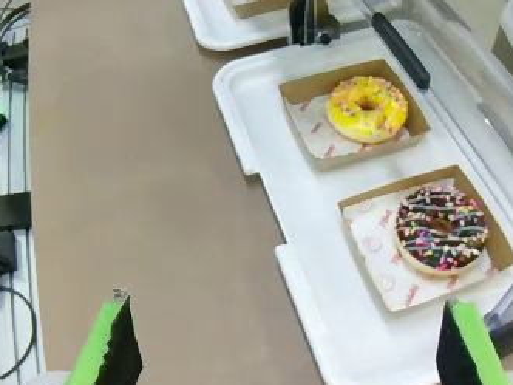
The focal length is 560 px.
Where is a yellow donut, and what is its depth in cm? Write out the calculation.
Position in the image: (365, 107)
Endpoints: (328, 109), (407, 109)
Size in the image = 407 - 328 = 79 px
Real size: about 9.2 cm
Depth = focal length * real size / size in the image = 560 * 9.2 / 79 = 65.2 cm
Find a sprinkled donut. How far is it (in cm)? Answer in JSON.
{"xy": [441, 224], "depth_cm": 52.6}
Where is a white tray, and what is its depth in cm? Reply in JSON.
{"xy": [373, 351], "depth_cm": 48.7}
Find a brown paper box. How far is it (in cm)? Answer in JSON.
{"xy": [320, 84], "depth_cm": 68.5}
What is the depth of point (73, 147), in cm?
68.5
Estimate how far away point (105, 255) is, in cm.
58.3
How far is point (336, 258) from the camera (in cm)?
54.9
